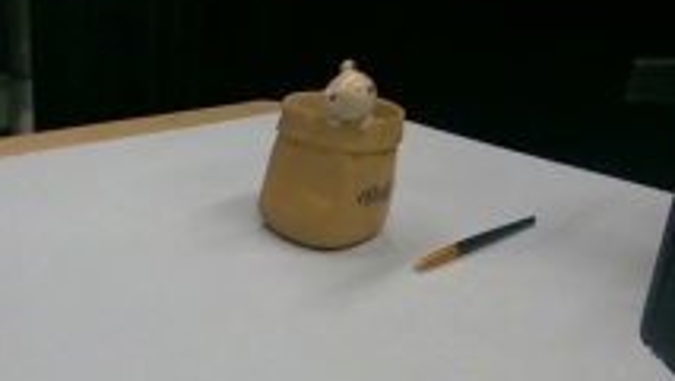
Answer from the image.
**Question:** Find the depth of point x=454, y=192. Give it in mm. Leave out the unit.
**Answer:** 565

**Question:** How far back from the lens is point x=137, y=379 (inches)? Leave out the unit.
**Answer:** 10.4

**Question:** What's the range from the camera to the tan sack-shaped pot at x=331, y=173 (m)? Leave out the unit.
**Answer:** 0.394

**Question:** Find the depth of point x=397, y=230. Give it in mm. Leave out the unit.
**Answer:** 461

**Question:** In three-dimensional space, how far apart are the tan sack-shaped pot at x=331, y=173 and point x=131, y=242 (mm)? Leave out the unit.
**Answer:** 120

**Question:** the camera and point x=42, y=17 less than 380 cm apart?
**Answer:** yes

